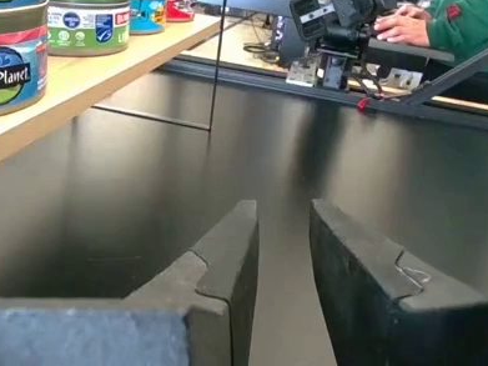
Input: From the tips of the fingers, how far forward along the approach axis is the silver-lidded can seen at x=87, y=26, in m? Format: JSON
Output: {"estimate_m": 0.174}
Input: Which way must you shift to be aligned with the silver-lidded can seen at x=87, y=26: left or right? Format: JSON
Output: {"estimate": "left"}
